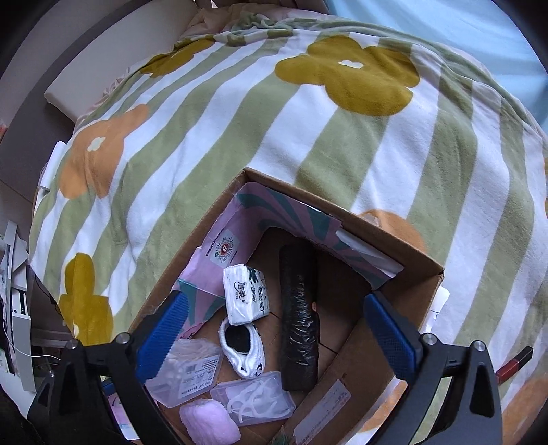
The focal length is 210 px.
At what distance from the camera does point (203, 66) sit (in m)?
0.384

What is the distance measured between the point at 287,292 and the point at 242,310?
0.182ft

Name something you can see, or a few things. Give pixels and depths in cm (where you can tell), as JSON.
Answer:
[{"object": "striped flower blanket", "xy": [240, 120], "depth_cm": 26.9}, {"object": "tissue pack", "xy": [245, 294], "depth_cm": 15.3}, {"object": "floss-pick box", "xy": [187, 370], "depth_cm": 13.2}, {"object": "red lipstick", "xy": [514, 363]}]

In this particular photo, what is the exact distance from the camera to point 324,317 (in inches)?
7.44

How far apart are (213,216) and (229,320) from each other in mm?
80

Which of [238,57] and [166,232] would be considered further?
[238,57]

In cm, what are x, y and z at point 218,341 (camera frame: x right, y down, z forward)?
(-5.9, 11.8, 19.7)

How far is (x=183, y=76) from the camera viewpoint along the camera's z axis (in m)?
0.376

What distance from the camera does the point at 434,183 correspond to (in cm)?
19.1

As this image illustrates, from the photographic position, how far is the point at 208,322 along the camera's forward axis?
0.206 m

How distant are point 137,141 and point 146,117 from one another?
0.256 ft

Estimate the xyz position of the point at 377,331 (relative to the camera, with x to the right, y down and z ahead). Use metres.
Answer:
(0.052, 0.050, 0.087)

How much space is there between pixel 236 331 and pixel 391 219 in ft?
0.628

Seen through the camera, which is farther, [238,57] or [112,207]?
[238,57]

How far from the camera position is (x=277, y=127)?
0.812 ft

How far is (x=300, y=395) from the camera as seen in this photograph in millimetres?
162

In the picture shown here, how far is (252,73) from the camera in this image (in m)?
0.297

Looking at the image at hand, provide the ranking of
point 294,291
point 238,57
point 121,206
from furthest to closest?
1. point 238,57
2. point 121,206
3. point 294,291
